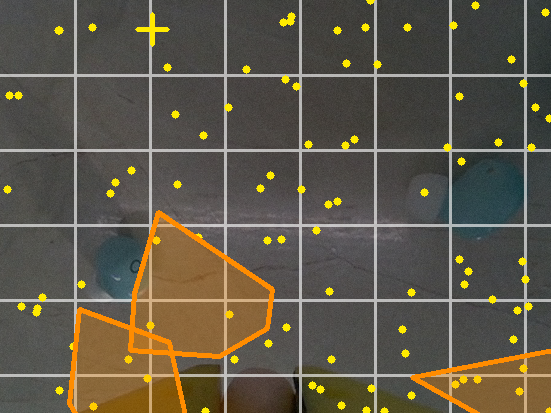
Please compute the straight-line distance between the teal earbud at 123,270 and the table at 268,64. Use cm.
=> 7.4
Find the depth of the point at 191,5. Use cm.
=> 11.5
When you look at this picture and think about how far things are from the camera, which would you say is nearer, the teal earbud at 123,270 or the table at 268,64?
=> table
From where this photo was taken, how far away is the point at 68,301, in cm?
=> 16.9
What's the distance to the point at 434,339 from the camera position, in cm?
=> 15.4
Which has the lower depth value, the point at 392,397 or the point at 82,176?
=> point at 392,397
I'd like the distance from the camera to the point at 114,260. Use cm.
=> 14.2
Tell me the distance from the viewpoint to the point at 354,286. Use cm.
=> 14.9
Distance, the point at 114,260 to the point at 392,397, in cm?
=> 9.5
